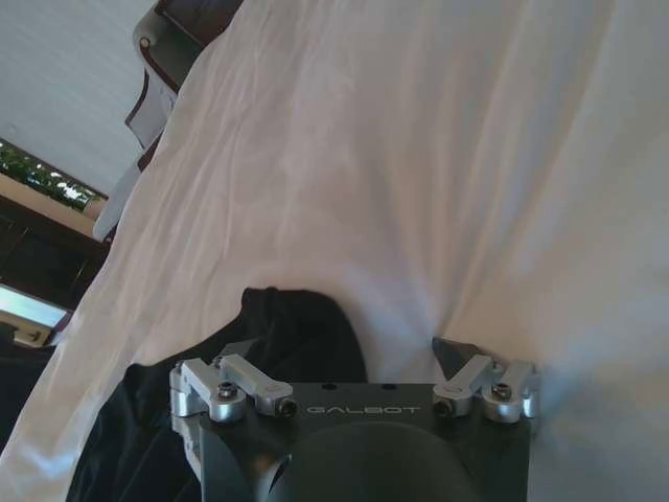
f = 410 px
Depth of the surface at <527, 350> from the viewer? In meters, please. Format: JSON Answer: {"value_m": 0.148}
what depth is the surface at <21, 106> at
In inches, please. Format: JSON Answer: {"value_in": 134.0}
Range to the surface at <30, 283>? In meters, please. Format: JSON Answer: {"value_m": 3.990}
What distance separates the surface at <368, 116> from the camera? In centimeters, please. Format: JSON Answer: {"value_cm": 30.2}
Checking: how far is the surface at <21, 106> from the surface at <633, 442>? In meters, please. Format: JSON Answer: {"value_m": 4.424}
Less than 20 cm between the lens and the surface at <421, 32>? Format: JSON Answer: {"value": false}
